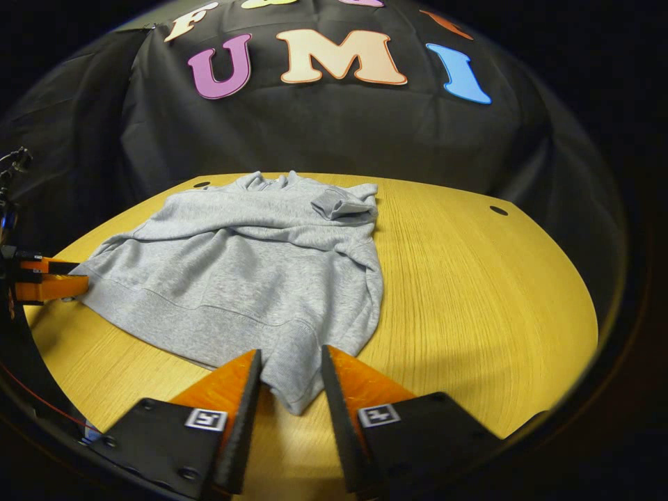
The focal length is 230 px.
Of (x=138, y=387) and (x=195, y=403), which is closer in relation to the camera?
(x=195, y=403)

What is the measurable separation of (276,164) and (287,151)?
0.07m

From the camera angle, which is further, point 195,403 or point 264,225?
point 264,225

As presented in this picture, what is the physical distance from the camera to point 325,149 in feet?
2.06

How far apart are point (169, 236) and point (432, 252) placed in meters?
0.39

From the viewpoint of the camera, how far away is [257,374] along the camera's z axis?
0.10m

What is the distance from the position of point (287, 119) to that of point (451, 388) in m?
0.78

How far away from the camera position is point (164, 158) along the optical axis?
0.72 m

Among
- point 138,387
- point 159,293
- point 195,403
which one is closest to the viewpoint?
point 195,403

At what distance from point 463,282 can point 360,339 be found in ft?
0.52

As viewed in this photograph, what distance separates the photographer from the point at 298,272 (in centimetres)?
22.1

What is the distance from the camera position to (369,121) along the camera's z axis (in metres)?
0.55

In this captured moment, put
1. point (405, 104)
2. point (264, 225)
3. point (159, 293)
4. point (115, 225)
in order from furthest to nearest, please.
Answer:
1. point (405, 104)
2. point (115, 225)
3. point (264, 225)
4. point (159, 293)

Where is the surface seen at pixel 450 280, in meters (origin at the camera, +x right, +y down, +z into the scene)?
(0.141, 0.038, 0.237)

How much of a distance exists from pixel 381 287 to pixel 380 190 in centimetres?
40.2

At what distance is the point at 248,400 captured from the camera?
0.240 feet

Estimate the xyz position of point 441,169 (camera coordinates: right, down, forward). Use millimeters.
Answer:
(347, -280, 592)

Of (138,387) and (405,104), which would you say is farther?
(405,104)

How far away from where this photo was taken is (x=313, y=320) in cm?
16.3

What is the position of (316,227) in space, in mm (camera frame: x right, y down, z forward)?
(-22, -34, 289)

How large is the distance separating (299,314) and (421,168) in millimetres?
636

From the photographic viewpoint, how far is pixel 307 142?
62.2 centimetres

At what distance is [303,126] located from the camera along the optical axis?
58.8cm
